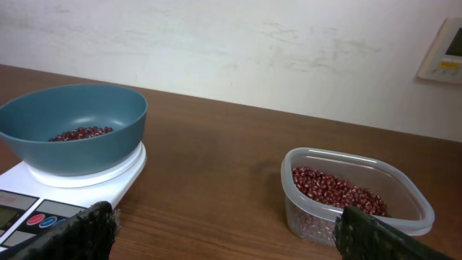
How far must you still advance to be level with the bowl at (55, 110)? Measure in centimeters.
25 cm
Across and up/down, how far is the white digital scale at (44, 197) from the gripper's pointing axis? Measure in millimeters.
left by 217 mm, down by 114 mm
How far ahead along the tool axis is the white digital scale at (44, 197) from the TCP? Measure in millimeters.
140 mm
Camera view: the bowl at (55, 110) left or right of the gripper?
left
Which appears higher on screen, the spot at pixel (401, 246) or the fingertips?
the fingertips
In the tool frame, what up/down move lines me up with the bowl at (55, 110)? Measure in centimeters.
down by 5 cm
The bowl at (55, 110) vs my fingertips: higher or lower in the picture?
higher
